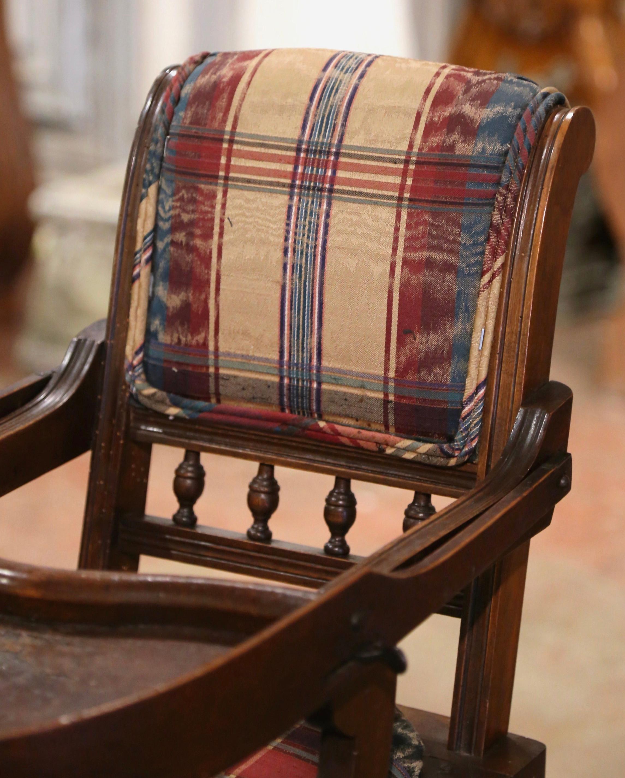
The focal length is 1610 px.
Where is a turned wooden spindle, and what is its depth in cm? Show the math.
Position in the image: (262, 502)
Edges: (259, 540), (266, 464)
Size in pixels = √((266 - 259)² + (540 - 464)²) = 76 px
Actual size ≈ 5.7 cm
Distance = focal length · actual size / size in pixels = 1610 · 5.7 / 76 = 120.8 cm
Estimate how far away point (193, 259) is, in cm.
119.5
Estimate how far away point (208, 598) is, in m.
0.91
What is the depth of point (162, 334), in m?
1.22
